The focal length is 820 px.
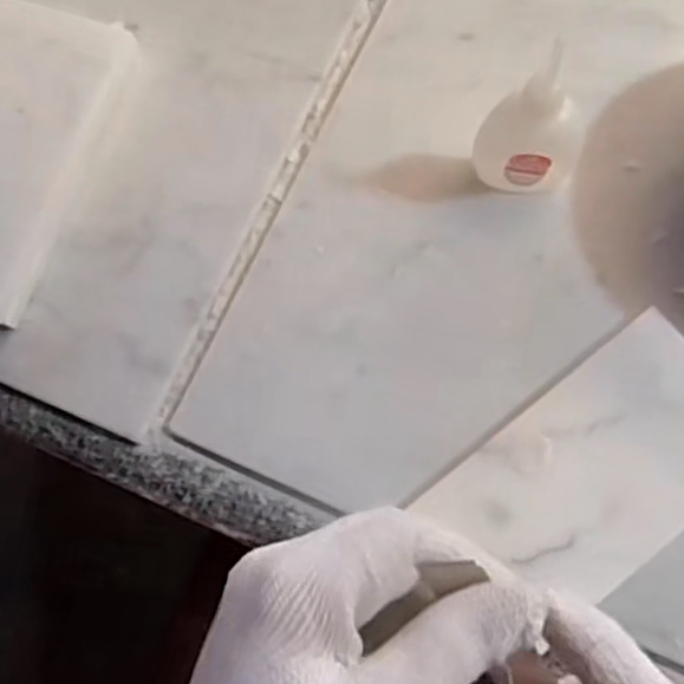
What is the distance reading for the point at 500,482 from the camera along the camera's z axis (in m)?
0.33

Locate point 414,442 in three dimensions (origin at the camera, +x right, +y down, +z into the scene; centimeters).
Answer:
(3.1, 4.2, 34.8)

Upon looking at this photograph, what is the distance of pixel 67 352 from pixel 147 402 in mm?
43

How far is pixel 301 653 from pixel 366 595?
0.081 ft

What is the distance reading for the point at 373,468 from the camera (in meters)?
0.35

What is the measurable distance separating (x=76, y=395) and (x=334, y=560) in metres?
0.17

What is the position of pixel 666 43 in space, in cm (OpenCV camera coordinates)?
(16.2, -14.9, 39.4)

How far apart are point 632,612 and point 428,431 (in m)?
0.11

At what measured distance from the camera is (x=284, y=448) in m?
0.36

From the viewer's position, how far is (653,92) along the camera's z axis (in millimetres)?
387

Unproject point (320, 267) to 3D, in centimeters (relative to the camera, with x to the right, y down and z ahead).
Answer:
(-0.9, -3.5, 37.3)

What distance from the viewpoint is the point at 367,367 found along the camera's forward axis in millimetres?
359

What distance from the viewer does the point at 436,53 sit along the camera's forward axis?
1.301ft

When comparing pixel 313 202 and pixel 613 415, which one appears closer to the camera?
pixel 613 415

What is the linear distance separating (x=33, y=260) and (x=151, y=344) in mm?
66

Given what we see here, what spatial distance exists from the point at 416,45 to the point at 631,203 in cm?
13.0

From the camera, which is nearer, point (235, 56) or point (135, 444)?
point (135, 444)

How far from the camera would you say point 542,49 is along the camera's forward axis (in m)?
0.39

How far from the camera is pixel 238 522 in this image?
0.35 meters

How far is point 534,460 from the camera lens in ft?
1.10
